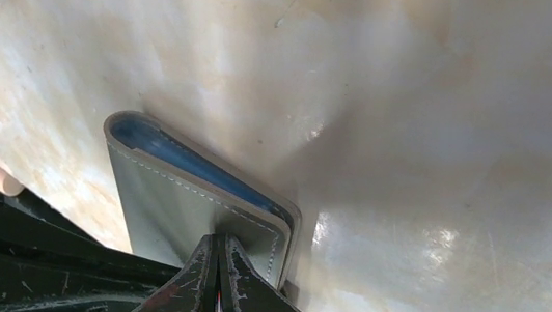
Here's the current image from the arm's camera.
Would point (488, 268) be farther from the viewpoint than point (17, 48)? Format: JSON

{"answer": false}

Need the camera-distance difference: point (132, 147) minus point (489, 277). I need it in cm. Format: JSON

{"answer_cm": 4.8}

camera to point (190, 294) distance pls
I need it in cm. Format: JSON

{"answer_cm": 8.9}

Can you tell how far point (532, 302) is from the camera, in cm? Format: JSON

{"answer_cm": 10.2}

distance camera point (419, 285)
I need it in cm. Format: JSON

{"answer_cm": 12.1}

